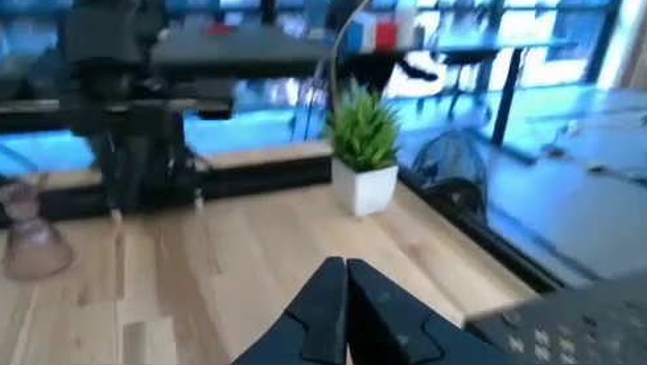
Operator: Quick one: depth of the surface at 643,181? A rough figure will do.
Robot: approximately 2916mm
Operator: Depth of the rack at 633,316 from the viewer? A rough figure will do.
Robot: approximately 224mm
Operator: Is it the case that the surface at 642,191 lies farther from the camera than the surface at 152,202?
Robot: yep
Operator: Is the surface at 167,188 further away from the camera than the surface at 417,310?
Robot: yep
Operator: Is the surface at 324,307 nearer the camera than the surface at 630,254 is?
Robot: yep
